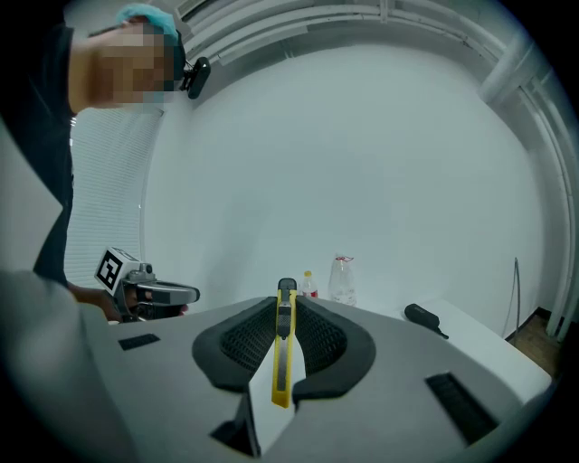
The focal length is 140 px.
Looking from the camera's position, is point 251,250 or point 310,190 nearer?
point 310,190

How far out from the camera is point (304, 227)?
0.623m

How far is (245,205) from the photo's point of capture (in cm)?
72.0

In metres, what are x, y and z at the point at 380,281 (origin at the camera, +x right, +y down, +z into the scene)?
(0.397, 0.234, 0.513)

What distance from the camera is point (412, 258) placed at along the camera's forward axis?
47.5 centimetres

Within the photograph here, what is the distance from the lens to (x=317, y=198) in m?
0.612

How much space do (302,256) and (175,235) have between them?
99.0cm

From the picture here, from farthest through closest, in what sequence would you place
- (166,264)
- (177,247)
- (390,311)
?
(177,247), (166,264), (390,311)

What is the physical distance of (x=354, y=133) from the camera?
57.0cm

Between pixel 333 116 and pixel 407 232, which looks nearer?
pixel 407 232

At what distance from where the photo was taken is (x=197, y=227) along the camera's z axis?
0.827 m

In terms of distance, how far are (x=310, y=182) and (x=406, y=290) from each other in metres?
0.674

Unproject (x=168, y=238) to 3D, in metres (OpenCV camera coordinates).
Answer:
(-0.906, 0.075, 0.825)

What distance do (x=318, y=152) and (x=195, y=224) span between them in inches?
35.14

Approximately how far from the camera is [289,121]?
67.7 cm

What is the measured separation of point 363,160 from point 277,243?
0.571 meters

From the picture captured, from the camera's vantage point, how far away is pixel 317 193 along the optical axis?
61.2cm

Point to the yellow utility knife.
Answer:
[282,371]
